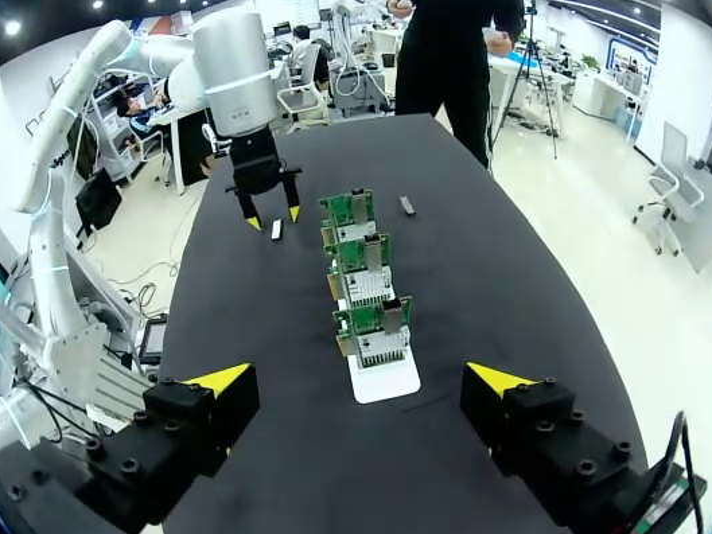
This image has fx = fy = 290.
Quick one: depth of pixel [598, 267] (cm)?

123.1 centimetres

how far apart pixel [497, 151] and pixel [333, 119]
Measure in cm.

155.4 centimetres

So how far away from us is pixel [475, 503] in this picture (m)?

0.211 metres

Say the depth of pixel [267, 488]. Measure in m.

0.248 metres

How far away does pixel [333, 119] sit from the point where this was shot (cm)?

250.3 centimetres

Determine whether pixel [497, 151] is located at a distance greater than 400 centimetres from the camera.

no

